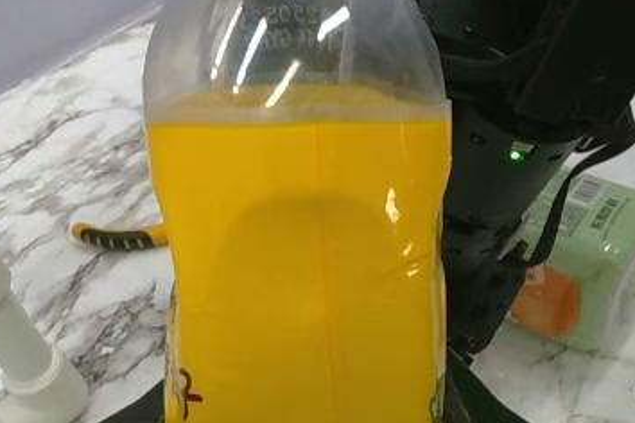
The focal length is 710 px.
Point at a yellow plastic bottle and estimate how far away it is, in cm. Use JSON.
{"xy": [300, 108], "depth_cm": 7.9}
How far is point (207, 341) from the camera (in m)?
0.086
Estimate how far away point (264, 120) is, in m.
0.078
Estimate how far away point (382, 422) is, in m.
0.090
